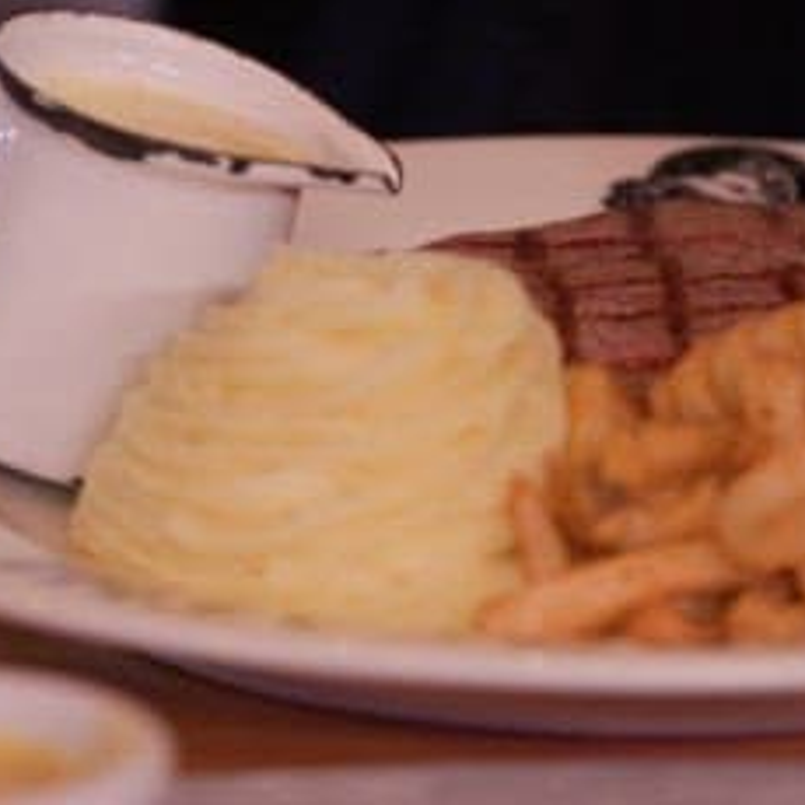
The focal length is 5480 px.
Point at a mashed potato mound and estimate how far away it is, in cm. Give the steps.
Position in the image: (330, 446)
Opposite edges: (75, 551), (558, 355)
Size in the image = √((558 - 75)² + (551 - 355)²) = 521 px
Actual size ≈ 7.1 cm
Distance from the camera = focal length × actual size / size in the image = 5480 × 7.1 / 521 = 74.7 cm
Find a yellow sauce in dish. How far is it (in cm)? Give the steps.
Position in the image: (169, 117)
Opposite edges: (40, 82), (302, 155)
Size in the image = √((302 - 40)² + (155 - 82)²) = 272 px
Actual size ≈ 4.1 cm
Distance from the camera = focal length × actual size / size in the image = 5480 × 4.1 / 272 = 82.6 cm
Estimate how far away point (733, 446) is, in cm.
75.0
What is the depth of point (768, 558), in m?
0.726
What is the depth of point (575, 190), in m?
0.952
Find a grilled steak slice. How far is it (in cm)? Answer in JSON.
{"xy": [736, 271], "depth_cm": 84.6}
